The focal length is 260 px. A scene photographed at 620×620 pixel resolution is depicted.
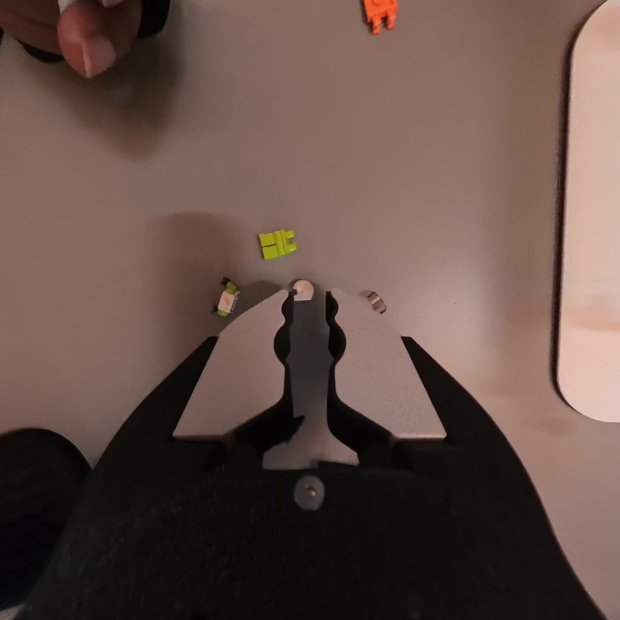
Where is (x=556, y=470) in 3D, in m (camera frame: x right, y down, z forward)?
(0.154, 0.100, 0.163)

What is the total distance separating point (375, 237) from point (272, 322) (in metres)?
0.094

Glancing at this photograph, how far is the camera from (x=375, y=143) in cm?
15.4

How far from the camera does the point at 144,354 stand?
7.35 inches

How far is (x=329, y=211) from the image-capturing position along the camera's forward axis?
6.35 inches

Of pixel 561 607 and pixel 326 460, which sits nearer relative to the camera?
pixel 561 607

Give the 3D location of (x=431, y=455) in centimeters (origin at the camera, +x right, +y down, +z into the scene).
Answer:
(2.8, 3.3, 5.9)

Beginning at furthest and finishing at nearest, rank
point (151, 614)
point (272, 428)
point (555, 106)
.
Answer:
point (555, 106) → point (272, 428) → point (151, 614)

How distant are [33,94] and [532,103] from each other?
311mm

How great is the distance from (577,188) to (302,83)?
0.543ft

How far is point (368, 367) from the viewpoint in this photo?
0.082m

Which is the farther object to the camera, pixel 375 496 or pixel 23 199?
pixel 23 199

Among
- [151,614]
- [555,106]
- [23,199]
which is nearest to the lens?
[151,614]

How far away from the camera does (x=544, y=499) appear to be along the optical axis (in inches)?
6.52

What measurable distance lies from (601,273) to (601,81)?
0.099 meters

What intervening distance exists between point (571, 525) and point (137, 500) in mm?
251

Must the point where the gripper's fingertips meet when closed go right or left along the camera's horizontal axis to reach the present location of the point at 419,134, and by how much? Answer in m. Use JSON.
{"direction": "right", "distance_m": 0.063}

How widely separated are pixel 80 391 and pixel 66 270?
9.0 centimetres

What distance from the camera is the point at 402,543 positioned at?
4.3 cm

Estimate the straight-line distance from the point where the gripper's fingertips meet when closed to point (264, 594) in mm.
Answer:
117

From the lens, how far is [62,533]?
19.0 centimetres

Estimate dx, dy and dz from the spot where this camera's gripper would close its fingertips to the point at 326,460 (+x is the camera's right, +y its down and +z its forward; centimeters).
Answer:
(1.1, 11.2, 3.6)

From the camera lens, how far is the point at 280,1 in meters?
0.152

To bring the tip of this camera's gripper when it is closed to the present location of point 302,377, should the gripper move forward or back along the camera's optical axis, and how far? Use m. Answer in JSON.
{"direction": "forward", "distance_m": 0.031}

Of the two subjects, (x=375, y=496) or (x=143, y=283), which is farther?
(x=143, y=283)

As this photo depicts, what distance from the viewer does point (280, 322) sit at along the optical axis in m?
0.102

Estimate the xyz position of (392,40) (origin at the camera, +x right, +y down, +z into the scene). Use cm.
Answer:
(4.7, -15.2, 14.7)
